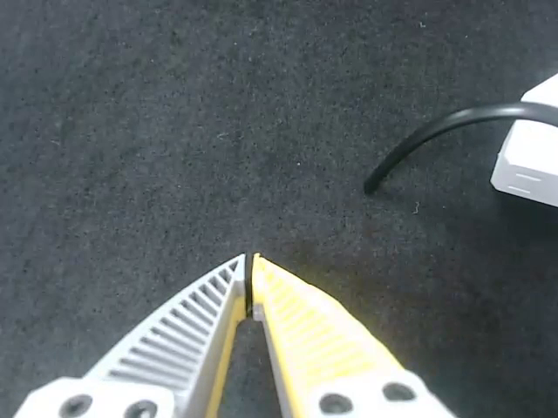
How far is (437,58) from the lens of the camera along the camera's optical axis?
154 mm

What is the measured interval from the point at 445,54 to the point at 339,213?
0.07 meters

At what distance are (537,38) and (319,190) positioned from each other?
105mm

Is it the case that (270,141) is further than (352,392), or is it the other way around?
(270,141)

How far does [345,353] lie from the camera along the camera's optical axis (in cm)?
8.6

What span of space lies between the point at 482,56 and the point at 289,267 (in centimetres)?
11.0

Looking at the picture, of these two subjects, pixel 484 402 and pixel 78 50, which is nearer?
pixel 484 402

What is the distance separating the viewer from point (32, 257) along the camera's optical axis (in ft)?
0.48

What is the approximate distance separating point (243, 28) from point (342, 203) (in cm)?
8.2

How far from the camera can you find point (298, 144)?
0.15 m

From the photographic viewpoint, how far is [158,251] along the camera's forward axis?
0.14 meters

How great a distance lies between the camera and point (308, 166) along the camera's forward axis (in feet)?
0.49

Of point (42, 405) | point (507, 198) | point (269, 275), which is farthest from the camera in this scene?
point (507, 198)

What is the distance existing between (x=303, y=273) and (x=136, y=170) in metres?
0.07

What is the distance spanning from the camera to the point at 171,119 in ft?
0.51

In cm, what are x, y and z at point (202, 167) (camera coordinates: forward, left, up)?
(15.1, 2.5, 1.4)

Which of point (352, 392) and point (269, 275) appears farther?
point (269, 275)

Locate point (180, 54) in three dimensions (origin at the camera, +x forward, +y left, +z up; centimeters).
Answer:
(16.0, 3.6, 6.1)

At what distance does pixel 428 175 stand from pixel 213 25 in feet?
0.34

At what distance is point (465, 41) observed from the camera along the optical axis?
0.509 feet

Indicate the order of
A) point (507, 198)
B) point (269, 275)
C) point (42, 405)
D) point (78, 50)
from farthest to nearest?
point (78, 50) > point (507, 198) > point (269, 275) > point (42, 405)

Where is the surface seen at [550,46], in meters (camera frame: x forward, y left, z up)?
(0.153, -0.109, 0.061)

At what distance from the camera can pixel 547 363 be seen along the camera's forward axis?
13.2 centimetres
